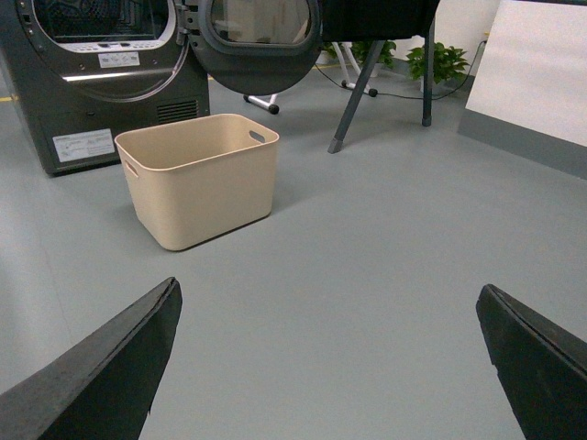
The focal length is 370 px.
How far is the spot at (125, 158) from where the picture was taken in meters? Roughly 0.862 m.
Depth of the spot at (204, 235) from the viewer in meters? It's roughly 0.951 m from the lens.
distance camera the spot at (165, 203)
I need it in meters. Estimated at 0.844 m.
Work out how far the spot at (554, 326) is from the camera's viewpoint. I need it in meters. Its depth is about 0.081 m.
